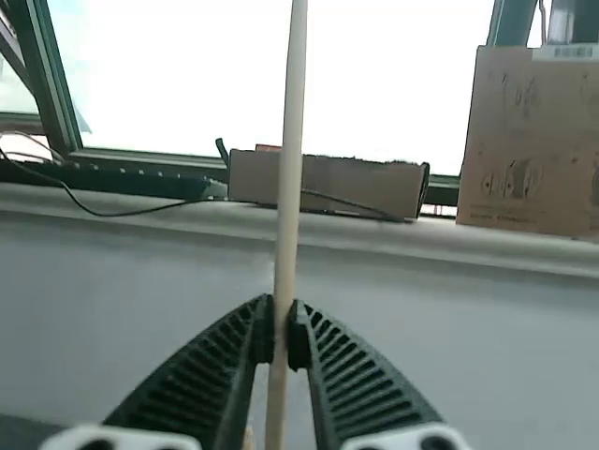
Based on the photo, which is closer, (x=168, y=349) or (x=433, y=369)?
(x=433, y=369)

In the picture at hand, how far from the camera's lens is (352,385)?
9.1 cm

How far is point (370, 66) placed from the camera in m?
0.74

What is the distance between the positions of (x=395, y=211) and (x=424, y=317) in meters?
0.11

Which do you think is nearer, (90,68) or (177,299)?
(177,299)

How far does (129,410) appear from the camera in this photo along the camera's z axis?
0.266 feet

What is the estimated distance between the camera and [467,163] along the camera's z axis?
438mm

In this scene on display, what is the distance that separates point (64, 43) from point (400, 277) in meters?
0.81

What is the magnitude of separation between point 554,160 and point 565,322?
0.503 ft

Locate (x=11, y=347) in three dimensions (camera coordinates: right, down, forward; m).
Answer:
(-0.345, 0.140, 0.486)

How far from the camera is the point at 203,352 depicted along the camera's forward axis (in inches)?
3.93

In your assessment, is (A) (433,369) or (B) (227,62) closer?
(A) (433,369)

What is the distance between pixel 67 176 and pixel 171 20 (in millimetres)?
472

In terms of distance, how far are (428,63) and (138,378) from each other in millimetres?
643

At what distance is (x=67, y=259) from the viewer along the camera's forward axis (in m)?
0.47

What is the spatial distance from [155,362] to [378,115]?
1.798 ft

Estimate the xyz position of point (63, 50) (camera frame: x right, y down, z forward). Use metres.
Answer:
(-0.484, -0.342, 0.826)

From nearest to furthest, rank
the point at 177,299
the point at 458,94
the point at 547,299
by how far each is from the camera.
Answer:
the point at 547,299 < the point at 177,299 < the point at 458,94

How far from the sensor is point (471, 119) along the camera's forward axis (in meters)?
0.43

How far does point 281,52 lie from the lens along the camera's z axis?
758 mm

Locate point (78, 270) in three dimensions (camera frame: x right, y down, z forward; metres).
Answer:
(-0.255, 0.049, 0.466)

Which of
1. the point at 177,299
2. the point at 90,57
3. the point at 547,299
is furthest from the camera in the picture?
the point at 90,57

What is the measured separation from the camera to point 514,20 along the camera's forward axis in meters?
0.62
